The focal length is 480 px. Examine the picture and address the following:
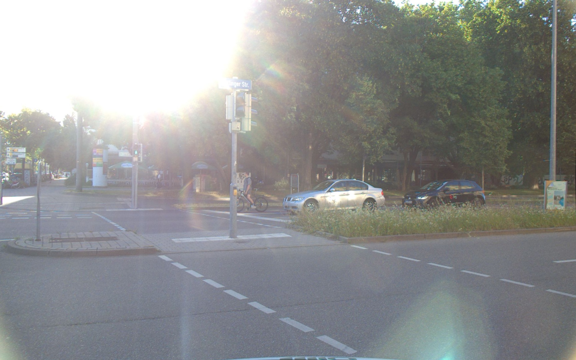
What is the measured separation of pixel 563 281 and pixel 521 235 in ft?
17.2

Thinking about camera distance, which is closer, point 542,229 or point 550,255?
point 550,255

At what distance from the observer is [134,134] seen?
24582 millimetres

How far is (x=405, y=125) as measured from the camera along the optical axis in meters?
33.9

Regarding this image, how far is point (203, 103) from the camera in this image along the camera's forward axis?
2804 centimetres

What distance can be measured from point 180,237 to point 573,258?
7981mm

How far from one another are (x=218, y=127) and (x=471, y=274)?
73.0 ft

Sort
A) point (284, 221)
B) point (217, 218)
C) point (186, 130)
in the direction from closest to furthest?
point (284, 221), point (217, 218), point (186, 130)

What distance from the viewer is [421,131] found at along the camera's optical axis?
34.7m

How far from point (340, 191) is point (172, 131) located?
13.4 m

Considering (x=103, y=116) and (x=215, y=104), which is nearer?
(x=215, y=104)

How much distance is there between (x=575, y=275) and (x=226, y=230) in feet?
25.3

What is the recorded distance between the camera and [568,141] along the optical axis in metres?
42.5

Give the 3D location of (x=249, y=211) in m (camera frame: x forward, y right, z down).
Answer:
(22.05, -1.96, 1.51)

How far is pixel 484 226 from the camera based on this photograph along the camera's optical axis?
40.6ft

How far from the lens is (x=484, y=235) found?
11987 mm

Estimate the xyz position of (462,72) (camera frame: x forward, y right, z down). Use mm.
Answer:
(34334, 12030, -7089)

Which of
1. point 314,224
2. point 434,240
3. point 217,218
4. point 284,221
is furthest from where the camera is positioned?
point 217,218

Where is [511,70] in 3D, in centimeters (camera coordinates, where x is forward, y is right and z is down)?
(4386, 1985, -921)

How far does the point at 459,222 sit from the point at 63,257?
8962 millimetres

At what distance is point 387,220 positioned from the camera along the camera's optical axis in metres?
11.6

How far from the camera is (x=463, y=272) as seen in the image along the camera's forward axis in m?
7.74

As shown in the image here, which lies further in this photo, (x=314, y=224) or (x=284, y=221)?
(x=284, y=221)
